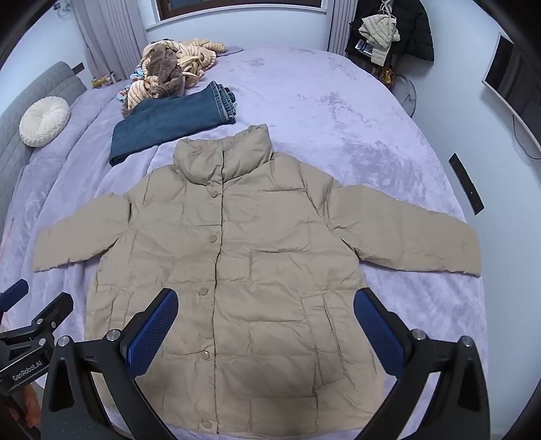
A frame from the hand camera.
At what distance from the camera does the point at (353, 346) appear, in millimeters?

272 millimeters

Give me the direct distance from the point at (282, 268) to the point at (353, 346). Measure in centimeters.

17.8 centimeters

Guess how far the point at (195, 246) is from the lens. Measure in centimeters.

37.5 centimeters

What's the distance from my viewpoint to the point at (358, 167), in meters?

0.473 meters

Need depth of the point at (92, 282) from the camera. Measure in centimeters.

32.5 centimeters

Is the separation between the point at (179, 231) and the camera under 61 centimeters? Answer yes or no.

yes

